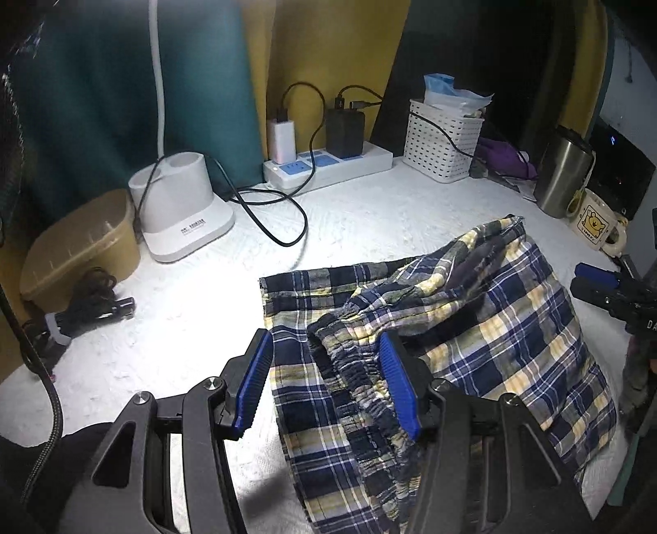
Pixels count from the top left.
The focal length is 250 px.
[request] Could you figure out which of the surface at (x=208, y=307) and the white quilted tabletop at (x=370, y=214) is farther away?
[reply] The white quilted tabletop at (x=370, y=214) is more distant.
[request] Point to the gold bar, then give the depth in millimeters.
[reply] I can't tell, because I don't see any gold bar.
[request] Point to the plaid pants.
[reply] (x=452, y=329)
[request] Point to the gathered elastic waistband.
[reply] (x=361, y=366)
